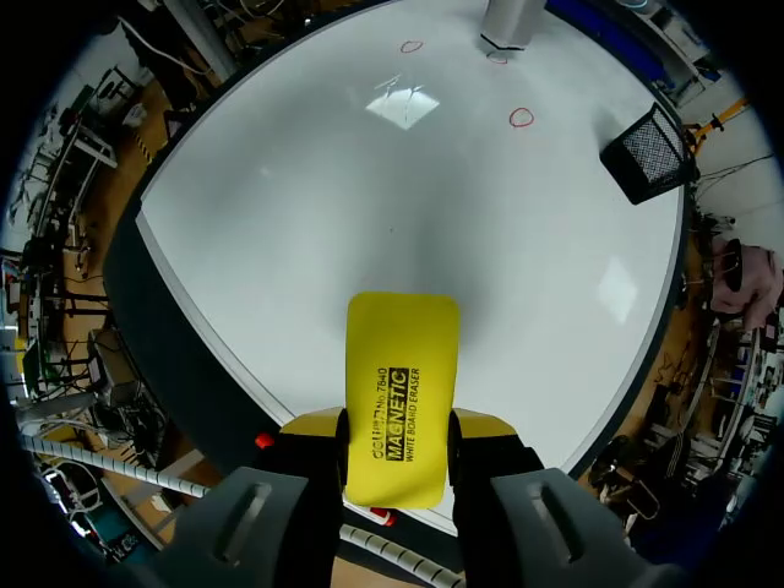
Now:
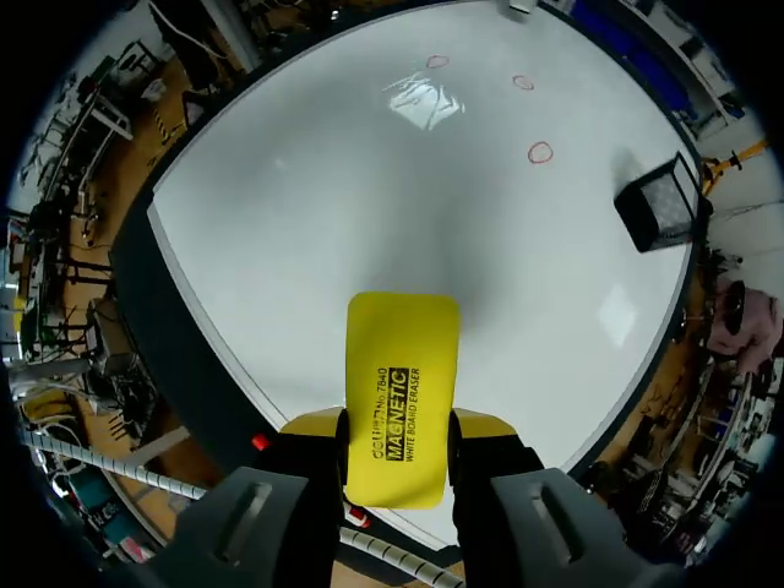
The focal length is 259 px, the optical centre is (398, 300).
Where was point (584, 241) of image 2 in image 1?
[576, 194]
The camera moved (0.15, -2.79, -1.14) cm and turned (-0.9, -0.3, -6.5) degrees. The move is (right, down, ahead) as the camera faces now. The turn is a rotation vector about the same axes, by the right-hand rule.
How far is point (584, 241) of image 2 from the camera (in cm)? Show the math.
In image 1: (576, 194)
Lens distortion: too large to triangulate
Estimated depth ≈ 19.7 cm
